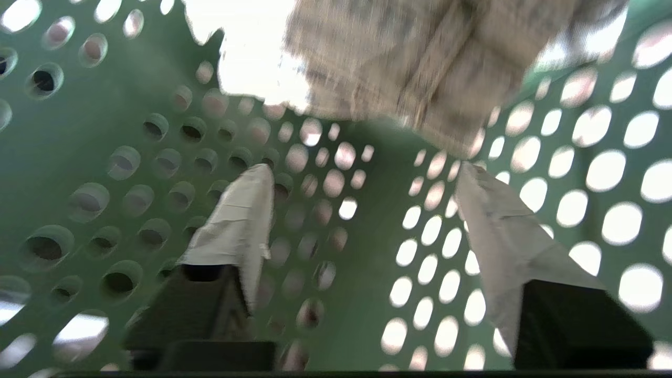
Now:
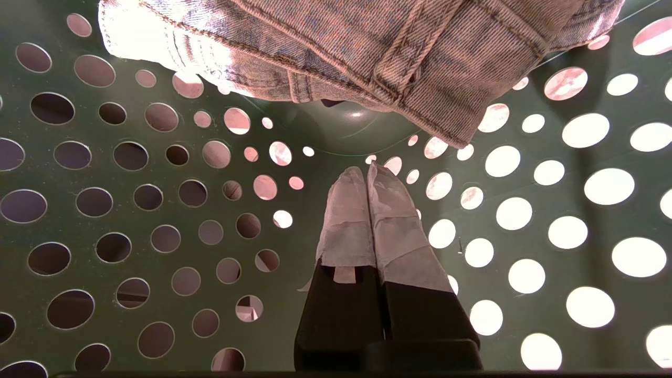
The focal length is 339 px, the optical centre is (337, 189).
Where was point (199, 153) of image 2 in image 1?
[282, 161]
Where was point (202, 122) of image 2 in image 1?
[283, 137]
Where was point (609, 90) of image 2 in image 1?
[609, 98]
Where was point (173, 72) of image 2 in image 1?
[262, 101]
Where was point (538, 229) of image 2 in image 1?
[549, 212]
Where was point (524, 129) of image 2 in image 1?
[542, 132]
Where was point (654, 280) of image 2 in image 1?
[630, 245]
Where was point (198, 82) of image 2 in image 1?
[279, 107]
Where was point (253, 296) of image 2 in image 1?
[324, 271]
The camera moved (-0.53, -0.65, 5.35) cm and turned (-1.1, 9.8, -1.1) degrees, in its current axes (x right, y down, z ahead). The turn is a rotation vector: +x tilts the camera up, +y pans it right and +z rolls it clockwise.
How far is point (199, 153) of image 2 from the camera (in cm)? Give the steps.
In image 1: (282, 161)
Lens distortion: small
With the camera's turn undone = (282, 161) rotated by (1.1, -9.8, 1.1) degrees = (221, 151)
Parallax in x = 221 - 199 = 22 px
Pixels from centre = 221 - 337 = -116 px
Depth = (focal length * move right - pixels from centre * move ahead) / parallax = (339 * (-0.53) - (-116) * 5.35) / 22 = (-179.67 - (-620.6)) / 22 = 440.93 / 22 = 20.0 cm
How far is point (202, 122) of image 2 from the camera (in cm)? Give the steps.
In image 1: (283, 137)
Lens distortion: small
With the camera's turn undone = (283, 137) rotated by (1.1, -9.8, 1.1) degrees = (222, 126)
Parallax in x = 222 - 202 = 20 px
Pixels from centre = 222 - 337 = -115 px
Depth = (focal length * move right - pixels from centre * move ahead) / parallax = (339 * (-0.53) - (-115) * 5.35) / 20 = (-179.67 - (-615.25)) / 20 = 435.58 / 20 = 21.8 cm
